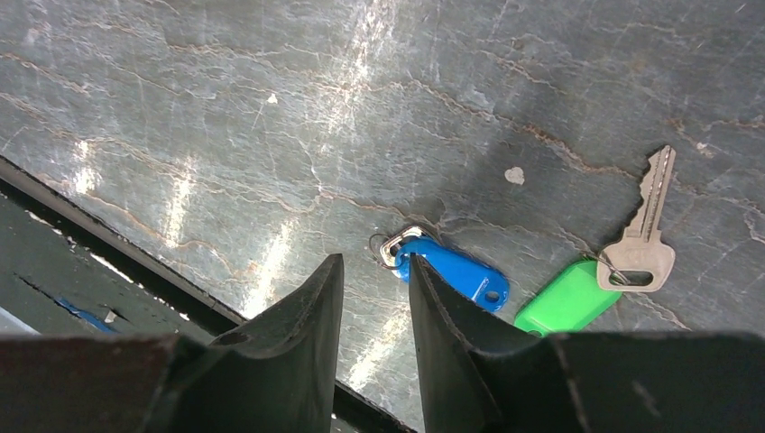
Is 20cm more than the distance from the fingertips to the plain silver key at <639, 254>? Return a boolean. True
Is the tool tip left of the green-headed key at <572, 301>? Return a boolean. True
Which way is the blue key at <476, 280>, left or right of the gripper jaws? My answer: right.
